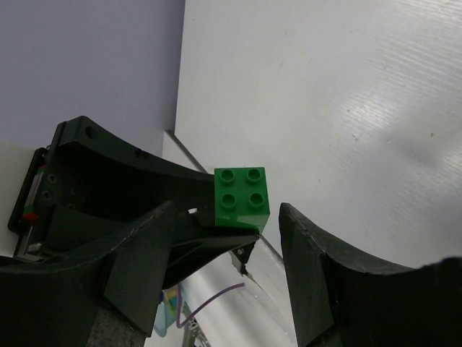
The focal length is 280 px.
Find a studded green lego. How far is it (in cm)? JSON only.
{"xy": [241, 189], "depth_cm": 17.4}
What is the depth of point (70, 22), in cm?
50.0
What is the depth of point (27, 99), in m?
0.530
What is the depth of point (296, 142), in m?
0.387
